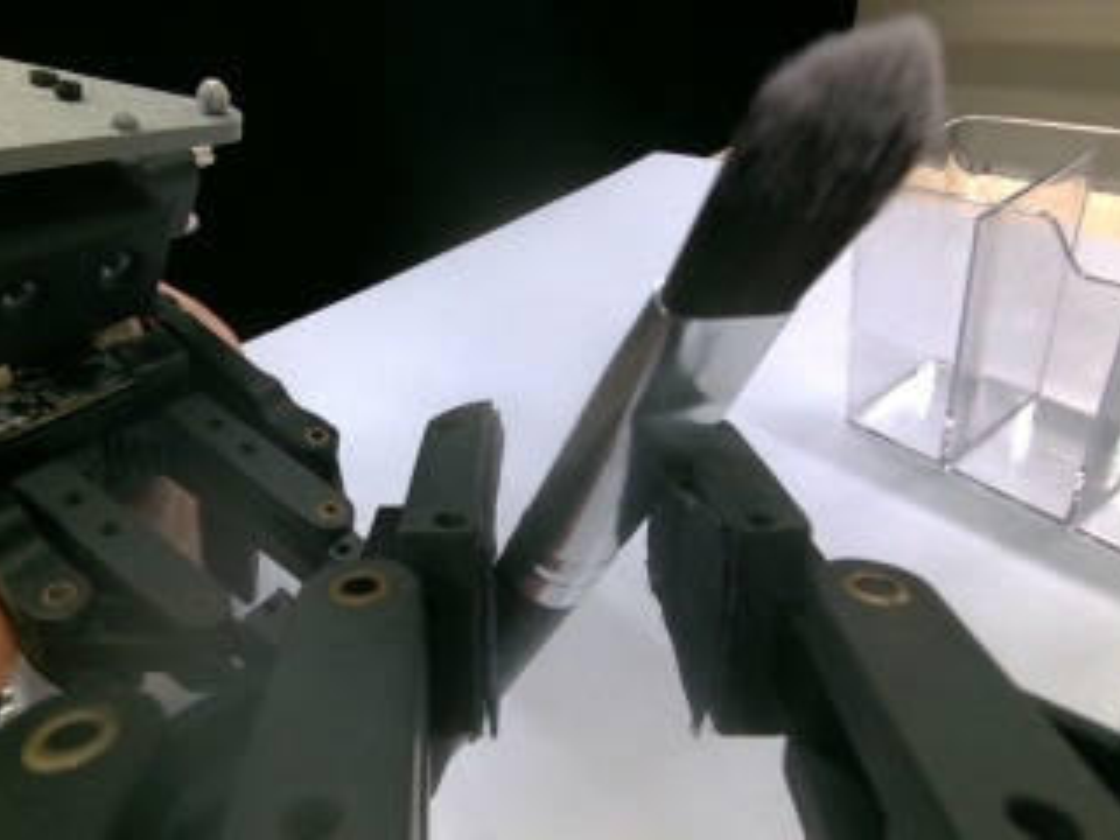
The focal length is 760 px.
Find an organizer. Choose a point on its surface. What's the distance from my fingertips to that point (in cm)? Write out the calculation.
Where the fingertips would meet: pixel (569, 462), depth ≈ 11.2 cm
Organizer: pixel (1055, 253), depth ≈ 19.8 cm
Forward = object depth - fingertip depth = 19.8 - 11.2 = 8.6 cm
Right of the fingertips ≈ 13.4 cm
Down from the fingertips ≈ -5.0 cm
Straight-line distance = √(forward² + right² + down²) = √(8.6² + 13.4² + (-5.0)²) = 16.7 cm
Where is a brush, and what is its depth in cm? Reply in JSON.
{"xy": [715, 309], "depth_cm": 6.7}
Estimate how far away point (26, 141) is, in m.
0.114
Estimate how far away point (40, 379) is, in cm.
14.6
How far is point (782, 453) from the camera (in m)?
0.291
